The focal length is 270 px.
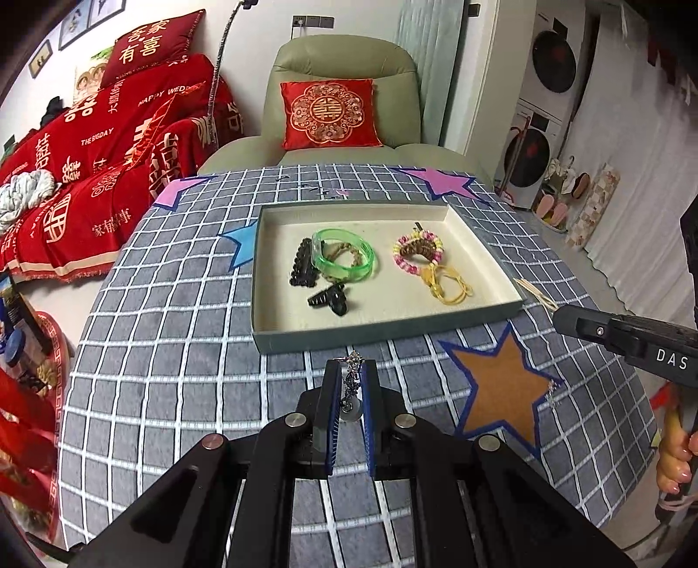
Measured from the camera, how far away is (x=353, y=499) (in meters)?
0.155

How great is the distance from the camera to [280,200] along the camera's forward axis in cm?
41.4

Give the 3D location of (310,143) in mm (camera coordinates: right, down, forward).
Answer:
(-167, -617, 938)

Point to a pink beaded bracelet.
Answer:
(419, 249)

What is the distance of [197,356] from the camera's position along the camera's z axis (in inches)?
8.52

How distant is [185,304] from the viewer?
255mm

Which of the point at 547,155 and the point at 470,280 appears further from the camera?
the point at 547,155

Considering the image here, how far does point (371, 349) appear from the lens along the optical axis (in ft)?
0.800

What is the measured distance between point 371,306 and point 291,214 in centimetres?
18.1

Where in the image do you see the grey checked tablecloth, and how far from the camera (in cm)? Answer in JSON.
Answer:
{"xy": [174, 349], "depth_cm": 21.6}

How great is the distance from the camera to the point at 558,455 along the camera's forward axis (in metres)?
0.171

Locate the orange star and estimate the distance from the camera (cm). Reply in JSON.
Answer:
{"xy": [501, 388], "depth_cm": 22.3}

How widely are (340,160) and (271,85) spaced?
656 mm

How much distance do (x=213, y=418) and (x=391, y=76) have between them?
1477mm

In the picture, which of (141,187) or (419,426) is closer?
(419,426)

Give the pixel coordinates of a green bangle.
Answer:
(344, 261)

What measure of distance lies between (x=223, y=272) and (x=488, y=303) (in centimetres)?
32.0

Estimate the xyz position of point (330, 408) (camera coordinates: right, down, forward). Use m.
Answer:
(-0.007, 0.036, 0.082)

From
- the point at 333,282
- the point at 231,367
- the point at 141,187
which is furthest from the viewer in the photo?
the point at 141,187

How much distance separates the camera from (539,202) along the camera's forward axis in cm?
173.8

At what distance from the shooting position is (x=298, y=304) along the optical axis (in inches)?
10.50
